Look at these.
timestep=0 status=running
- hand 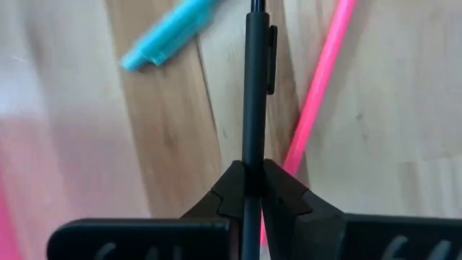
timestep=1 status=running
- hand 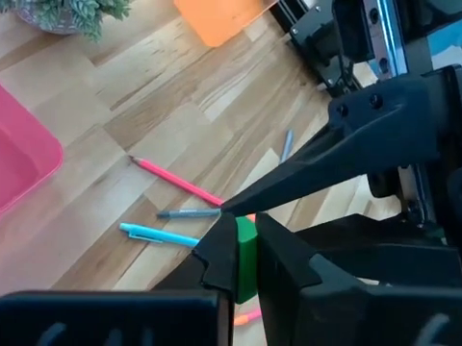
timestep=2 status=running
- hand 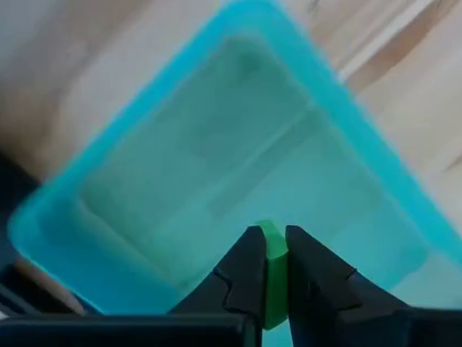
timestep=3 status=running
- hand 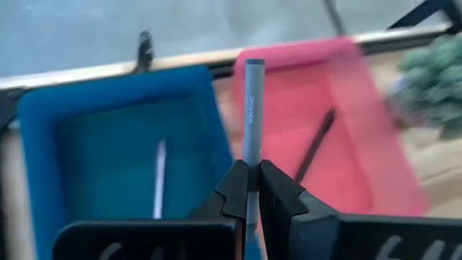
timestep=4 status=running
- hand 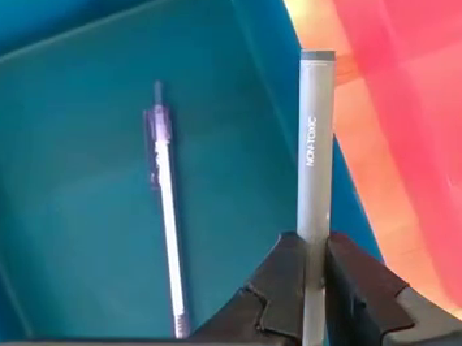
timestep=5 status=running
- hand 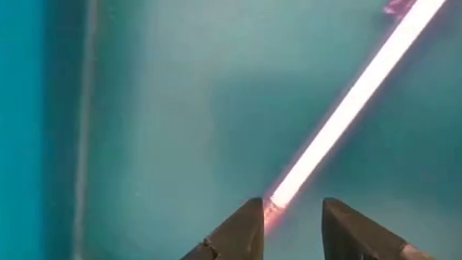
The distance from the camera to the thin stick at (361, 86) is 0.108 m.
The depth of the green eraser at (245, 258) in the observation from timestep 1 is 0.091 m.
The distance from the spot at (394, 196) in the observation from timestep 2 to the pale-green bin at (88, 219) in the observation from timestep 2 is 0.229 m.
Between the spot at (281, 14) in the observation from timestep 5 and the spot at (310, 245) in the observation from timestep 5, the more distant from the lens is the spot at (310, 245) in the observation from timestep 5.
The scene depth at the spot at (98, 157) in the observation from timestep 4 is 0.235 m.
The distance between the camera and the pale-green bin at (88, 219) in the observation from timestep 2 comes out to 0.261 m.
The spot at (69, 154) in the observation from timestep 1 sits 0.308 m from the camera.
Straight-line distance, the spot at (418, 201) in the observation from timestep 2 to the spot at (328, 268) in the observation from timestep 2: 0.229 m.
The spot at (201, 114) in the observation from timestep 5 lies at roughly 0.127 m from the camera.
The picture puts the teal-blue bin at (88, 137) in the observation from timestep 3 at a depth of 0.281 m.
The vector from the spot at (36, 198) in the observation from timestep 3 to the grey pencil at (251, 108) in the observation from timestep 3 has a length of 0.225 m.
